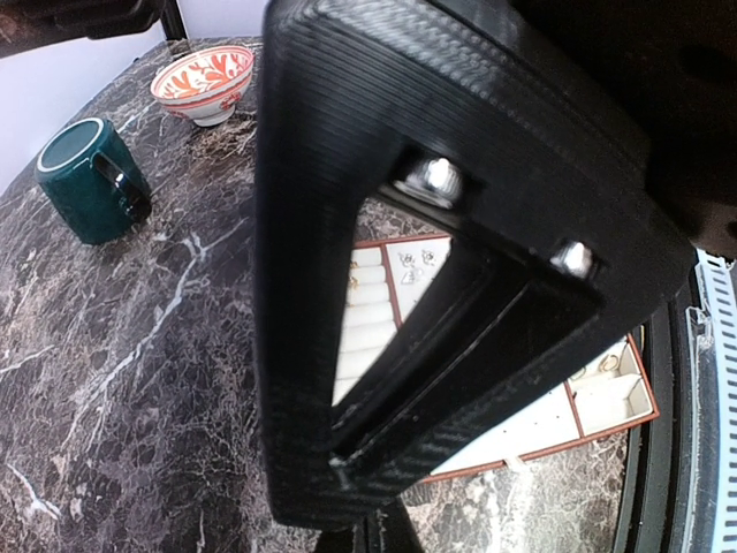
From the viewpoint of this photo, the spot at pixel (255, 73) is 43.8 cm away.
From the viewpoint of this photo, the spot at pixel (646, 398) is 19.1 cm away.
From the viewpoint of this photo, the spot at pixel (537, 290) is 5.0 cm away.
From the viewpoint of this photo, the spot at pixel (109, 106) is 44.7 cm away.
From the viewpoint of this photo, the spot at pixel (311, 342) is 4.4 cm away.
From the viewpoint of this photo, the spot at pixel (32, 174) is 38.2 cm away.
